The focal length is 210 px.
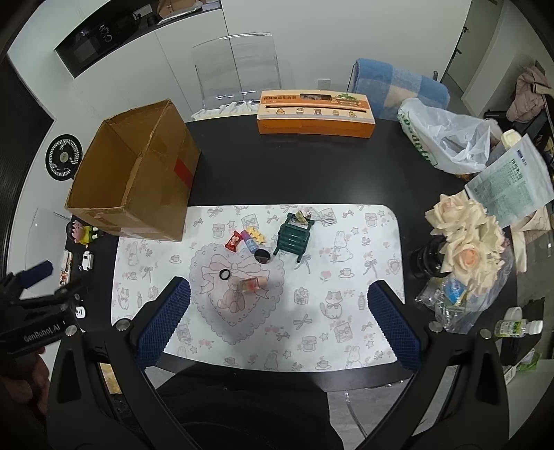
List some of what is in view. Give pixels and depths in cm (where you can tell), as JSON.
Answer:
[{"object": "small green toy cabinet", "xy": [293, 237], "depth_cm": 46.5}, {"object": "black round lid", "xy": [262, 256], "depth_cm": 47.5}, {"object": "small clear bottle", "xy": [253, 285]}, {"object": "white patterned mat", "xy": [346, 263], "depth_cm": 47.0}, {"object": "open cardboard box", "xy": [138, 180], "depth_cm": 33.8}, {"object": "orange carton", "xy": [315, 113], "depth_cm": 54.7}]

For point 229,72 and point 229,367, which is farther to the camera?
point 229,72

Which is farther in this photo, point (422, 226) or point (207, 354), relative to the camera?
point (422, 226)

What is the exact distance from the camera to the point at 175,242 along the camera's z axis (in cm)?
51.7

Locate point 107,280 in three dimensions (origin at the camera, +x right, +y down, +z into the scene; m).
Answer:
(-0.536, 0.190, 0.490)

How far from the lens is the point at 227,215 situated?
532mm

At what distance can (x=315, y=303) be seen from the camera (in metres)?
0.45

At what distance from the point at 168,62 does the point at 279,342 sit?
5.145 feet

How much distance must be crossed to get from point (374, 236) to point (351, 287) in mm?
137

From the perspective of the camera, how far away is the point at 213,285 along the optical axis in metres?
0.47

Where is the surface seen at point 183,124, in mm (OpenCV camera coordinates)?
(-249, -250, 484)

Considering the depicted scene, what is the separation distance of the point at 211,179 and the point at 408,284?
1.936ft

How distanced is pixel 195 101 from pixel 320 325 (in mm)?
1601

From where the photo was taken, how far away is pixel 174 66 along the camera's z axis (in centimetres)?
100.9

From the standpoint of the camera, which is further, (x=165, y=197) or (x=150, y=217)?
(x=165, y=197)

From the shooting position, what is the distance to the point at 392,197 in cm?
51.7

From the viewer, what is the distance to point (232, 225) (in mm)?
522

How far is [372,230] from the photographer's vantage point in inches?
19.37
